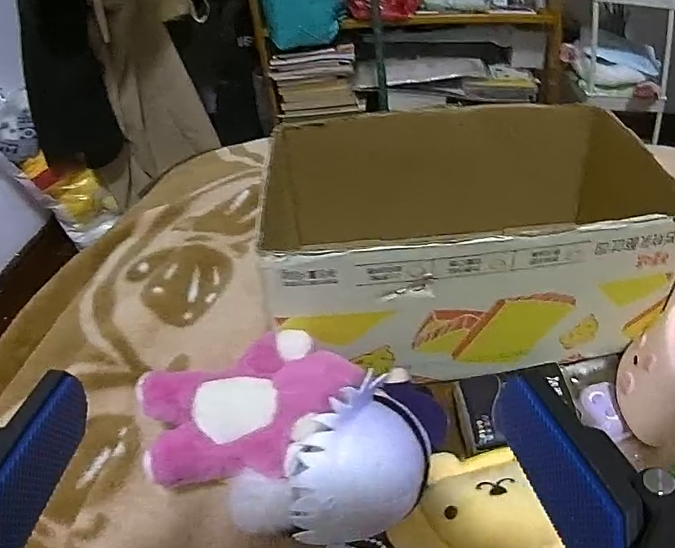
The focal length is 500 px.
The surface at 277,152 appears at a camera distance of 12.3 inches.
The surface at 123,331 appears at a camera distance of 14.8 inches.
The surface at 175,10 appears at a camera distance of 37.9 inches.
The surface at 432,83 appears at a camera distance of 43.6 inches.
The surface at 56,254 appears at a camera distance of 47.1 inches.
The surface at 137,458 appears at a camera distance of 11.1 inches.
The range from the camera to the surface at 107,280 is 17.3 inches.
